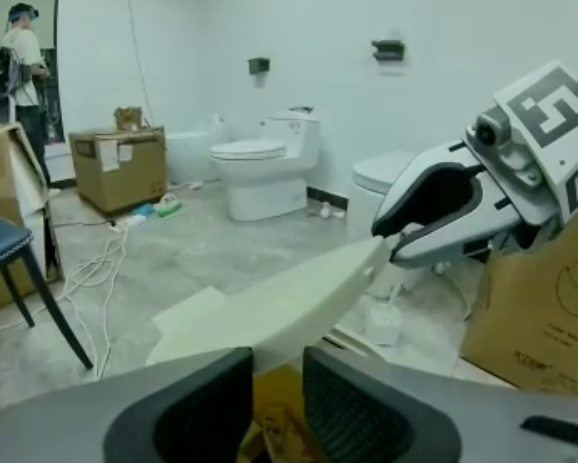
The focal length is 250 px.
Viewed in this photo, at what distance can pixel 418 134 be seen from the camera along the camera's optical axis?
142.6 cm

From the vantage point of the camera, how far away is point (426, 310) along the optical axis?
3.198ft

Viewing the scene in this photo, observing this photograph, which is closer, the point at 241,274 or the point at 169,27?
the point at 241,274

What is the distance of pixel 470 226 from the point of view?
0.539 feet

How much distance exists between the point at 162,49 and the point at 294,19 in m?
1.601

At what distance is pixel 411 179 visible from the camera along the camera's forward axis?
211mm

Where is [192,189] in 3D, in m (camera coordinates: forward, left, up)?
(2.151, 0.857, 0.373)

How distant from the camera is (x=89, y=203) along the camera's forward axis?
1706mm

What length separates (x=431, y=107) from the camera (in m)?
1.320

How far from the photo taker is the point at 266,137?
1.810 metres

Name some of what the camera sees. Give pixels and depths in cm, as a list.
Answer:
- yellow liner (276, 398): 48.3 cm

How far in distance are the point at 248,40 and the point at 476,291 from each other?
8.814 feet

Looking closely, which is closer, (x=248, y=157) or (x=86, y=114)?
(x=248, y=157)

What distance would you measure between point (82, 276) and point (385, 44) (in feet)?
6.834

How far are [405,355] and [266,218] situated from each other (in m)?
1.197

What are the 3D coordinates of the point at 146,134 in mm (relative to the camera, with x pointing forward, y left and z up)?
(1491, 955, 651)

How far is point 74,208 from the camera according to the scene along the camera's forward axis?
1.624 m

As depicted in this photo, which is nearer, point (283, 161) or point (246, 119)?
point (283, 161)
